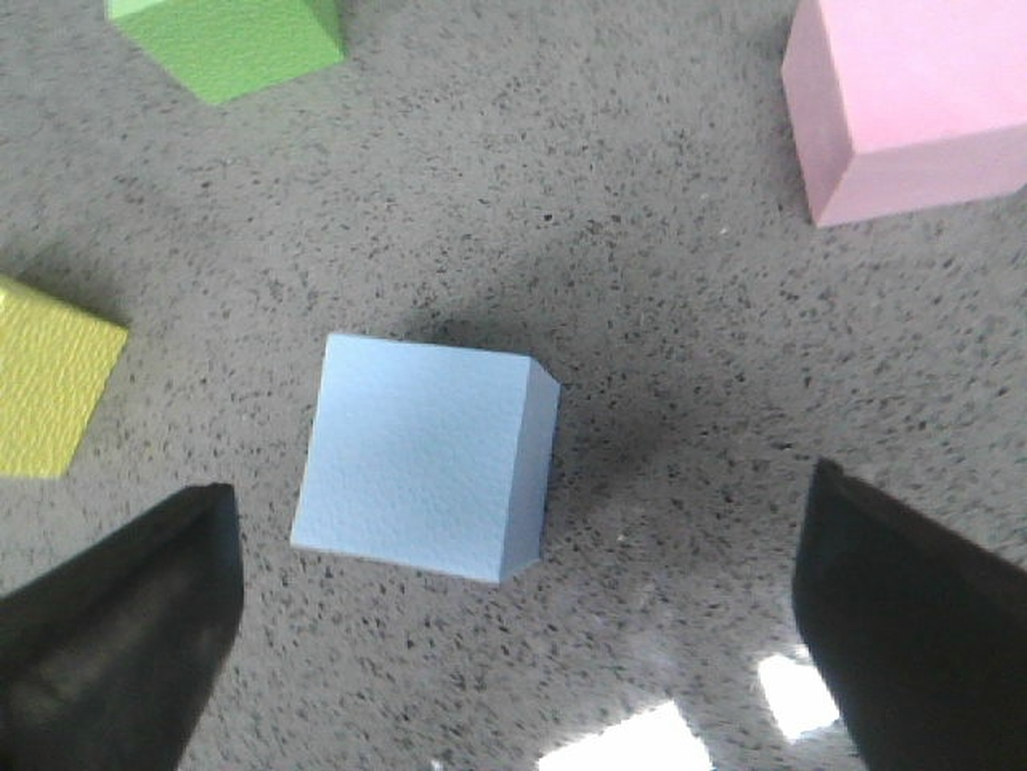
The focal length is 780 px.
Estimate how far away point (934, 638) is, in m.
0.074
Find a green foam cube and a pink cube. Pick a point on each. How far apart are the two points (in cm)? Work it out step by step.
Green foam cube: at (230, 48), depth ≈ 29.1 cm
Pink cube: at (904, 89), depth ≈ 20.7 cm
Difference in the image plane ≈ 21.0 cm
Depth difference = 29.1 - 20.7 = 8.4 cm
Straight-line distance = sqrt(difference in the image plane^2 + depth difference^2) = sqrt(21.0^2 + 8.4^2) = 22.6 cm
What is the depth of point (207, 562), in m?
0.089
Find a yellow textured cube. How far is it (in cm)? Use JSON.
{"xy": [58, 352], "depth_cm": 27.8}
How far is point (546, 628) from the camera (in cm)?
25.6
